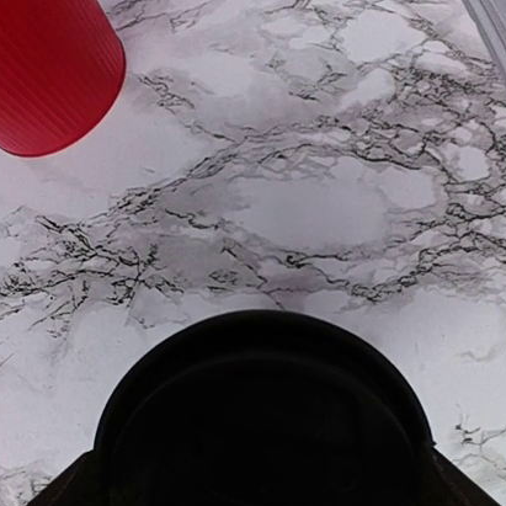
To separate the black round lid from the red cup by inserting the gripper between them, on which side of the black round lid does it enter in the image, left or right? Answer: Left.
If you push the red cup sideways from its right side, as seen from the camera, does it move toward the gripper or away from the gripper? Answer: Away from the gripper.
